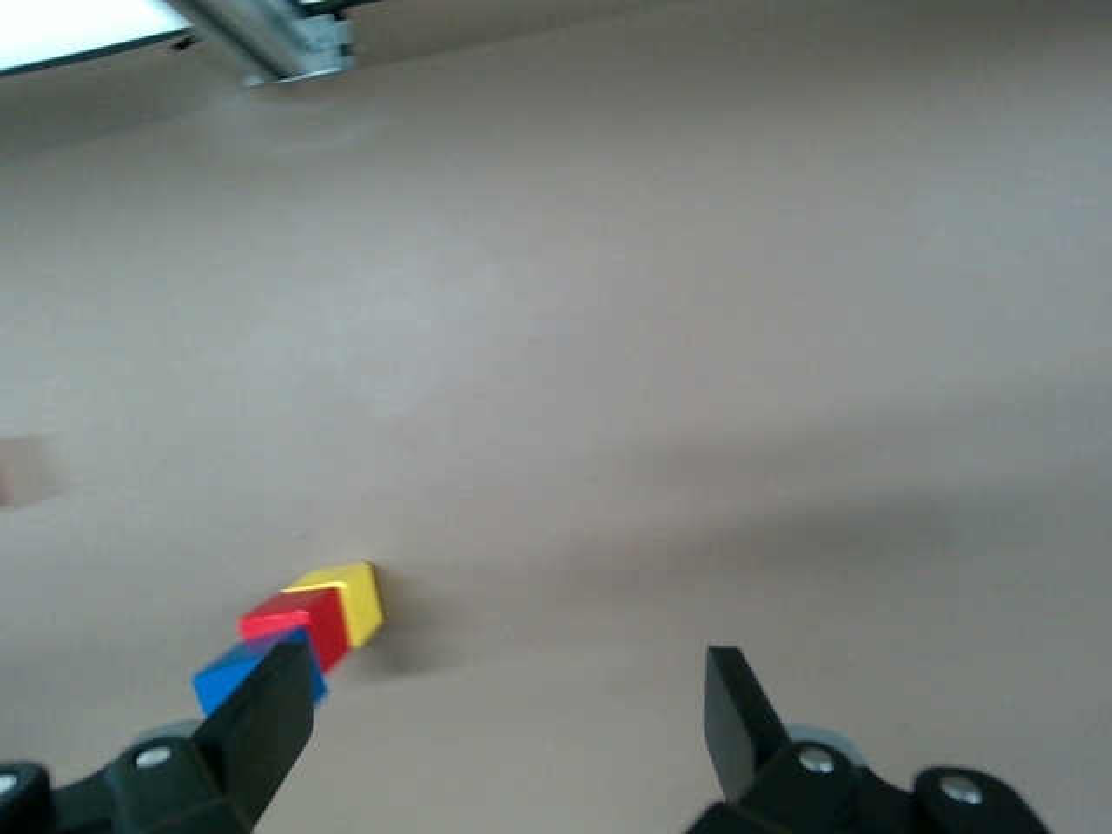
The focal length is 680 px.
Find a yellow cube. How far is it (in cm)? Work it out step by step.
Pixel: (353, 581)
Opposite edges: (317, 570), (381, 622)
Size in pixels = √((381 - 317)² + (622 - 570)²) = 82 px
True size ≈ 6.2 cm
Distance = focal length × true size / size in pixels = 680 × 6.2 / 82 = 51.4 cm
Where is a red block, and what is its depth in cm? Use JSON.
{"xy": [315, 612], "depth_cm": 43.6}
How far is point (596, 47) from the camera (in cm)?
47.7
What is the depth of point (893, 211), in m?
0.468
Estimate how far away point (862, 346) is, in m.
0.477
